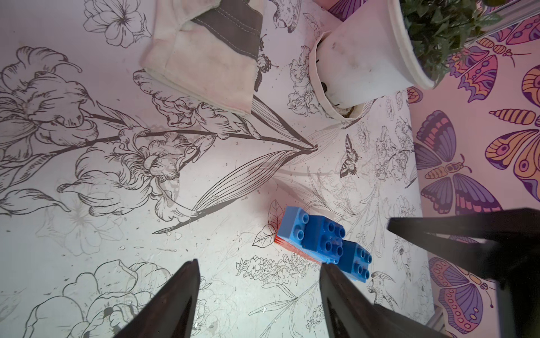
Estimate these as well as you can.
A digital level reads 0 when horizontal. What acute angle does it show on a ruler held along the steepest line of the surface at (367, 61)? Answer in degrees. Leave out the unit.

83

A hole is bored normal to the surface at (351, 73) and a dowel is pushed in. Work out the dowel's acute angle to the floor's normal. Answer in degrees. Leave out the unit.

85

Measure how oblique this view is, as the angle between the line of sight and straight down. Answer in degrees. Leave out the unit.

37

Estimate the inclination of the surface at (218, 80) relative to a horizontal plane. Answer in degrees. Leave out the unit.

2

